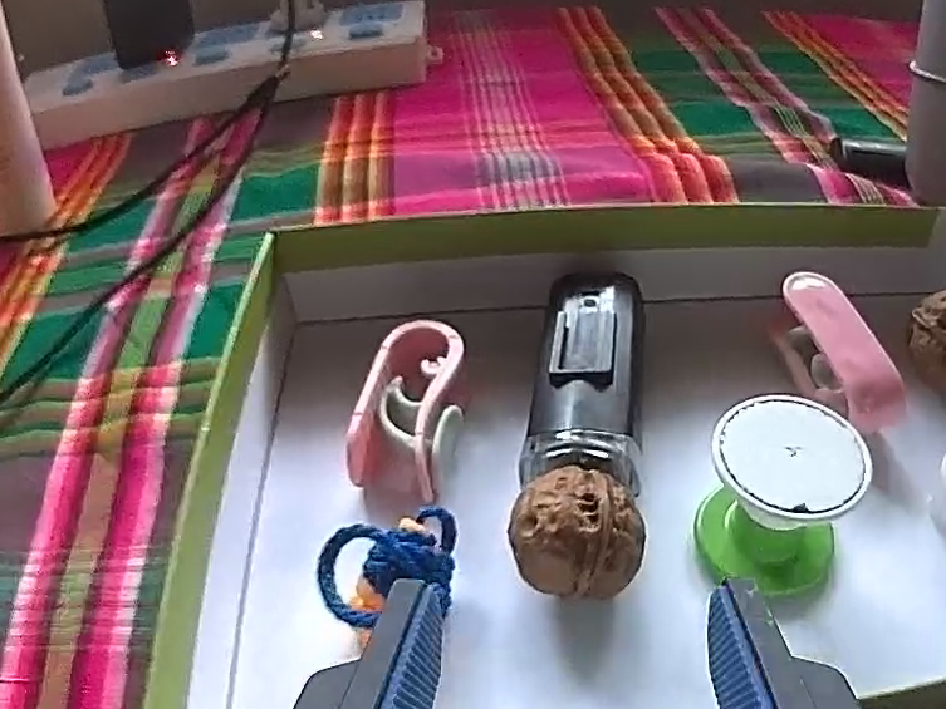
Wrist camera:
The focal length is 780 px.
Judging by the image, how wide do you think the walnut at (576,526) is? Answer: ~2.8 cm.
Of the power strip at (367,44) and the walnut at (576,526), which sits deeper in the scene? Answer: The power strip.
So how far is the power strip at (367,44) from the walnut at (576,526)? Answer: ~29.6 cm.
